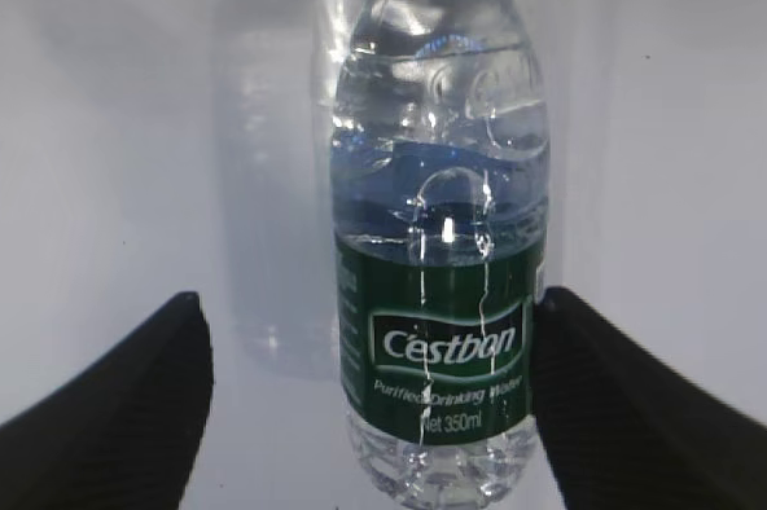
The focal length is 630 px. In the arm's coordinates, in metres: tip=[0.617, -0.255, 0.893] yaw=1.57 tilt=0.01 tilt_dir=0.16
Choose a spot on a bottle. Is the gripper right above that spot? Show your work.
Bottle: pixel (437, 276)
Where the gripper would land: (365, 209)
Gap right in the image ~ 0.018 m
Gap up in the image ~ -0.015 m
Image right, in the arm's axes = (cos(yaw), sin(yaw)) = (cos(1.57), sin(1.57)) = (0.001, 1.000)
Image up, in the arm's axes = (-sin(yaw), cos(yaw)) = (-1.000, 0.001)
Move = gap right * image right + gap up * image up = 0.018 * (0.001, 1.000) + (-0.015) * (-1.000, 0.001) = (0.015, 0.018) m
Goal = tip + move = (0.617, -0.255) + (0.015, 0.018) = (0.632, -0.237) m
Distance to move = sqrt(0.015**2 + 0.018**2) = 0.023 m
Lined up (within 0.02 m)? 0.023 >= 0.02, so no
